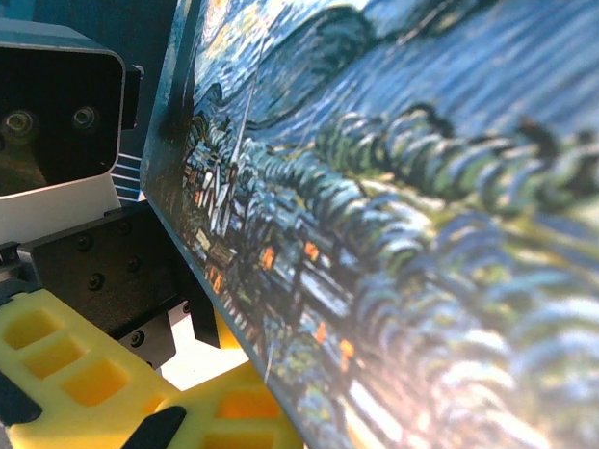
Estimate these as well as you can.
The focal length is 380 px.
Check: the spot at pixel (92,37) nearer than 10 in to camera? no
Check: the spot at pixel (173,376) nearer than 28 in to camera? yes
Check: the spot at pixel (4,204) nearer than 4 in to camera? no
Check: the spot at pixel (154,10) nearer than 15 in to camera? no
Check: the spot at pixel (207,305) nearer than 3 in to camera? no
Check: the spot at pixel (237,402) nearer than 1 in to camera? no
